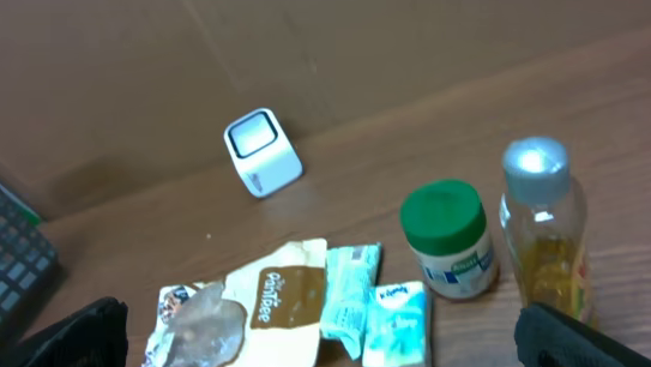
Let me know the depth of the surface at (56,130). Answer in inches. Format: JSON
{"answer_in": 31.4}
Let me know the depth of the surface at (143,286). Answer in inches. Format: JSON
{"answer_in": 22.1}
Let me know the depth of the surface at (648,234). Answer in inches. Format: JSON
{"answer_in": 12.1}
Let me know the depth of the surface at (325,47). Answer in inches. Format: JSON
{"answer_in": 24.3}
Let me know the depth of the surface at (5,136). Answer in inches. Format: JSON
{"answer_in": 32.6}
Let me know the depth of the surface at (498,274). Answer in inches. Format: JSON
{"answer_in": 13.3}
